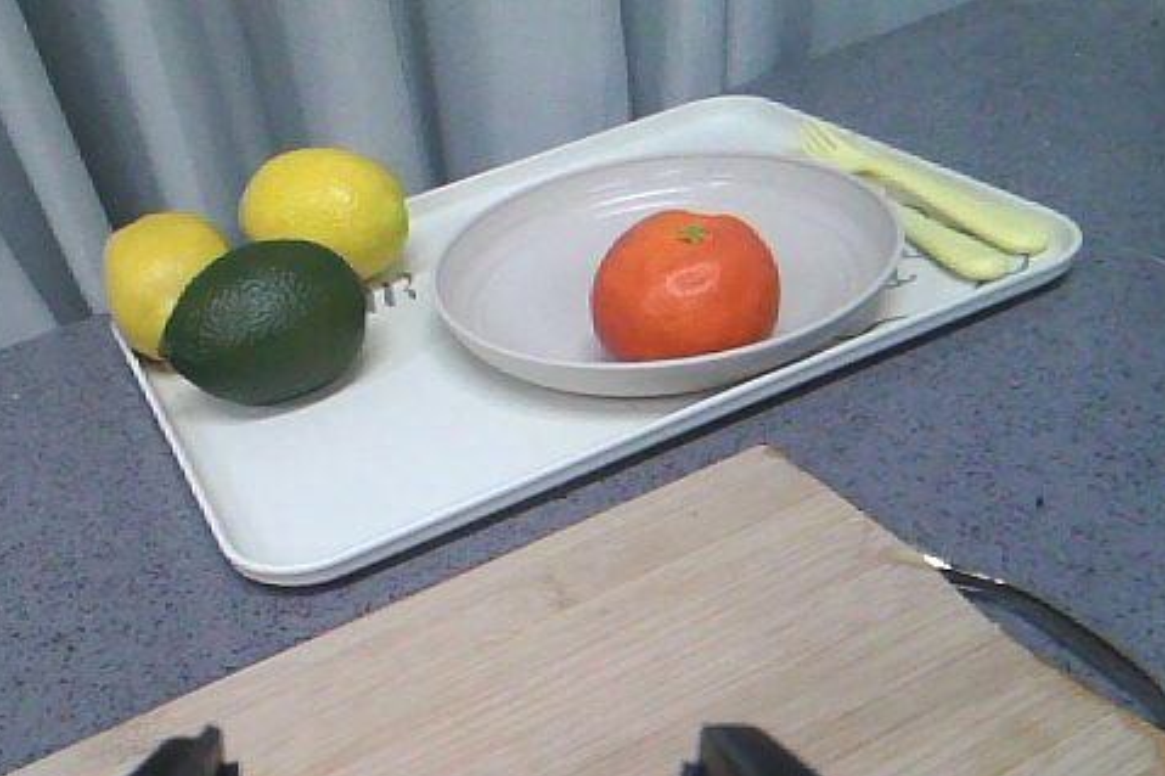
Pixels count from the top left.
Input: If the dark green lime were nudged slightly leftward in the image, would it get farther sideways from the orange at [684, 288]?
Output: yes
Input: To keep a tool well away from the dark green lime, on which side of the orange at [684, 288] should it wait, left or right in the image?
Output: right
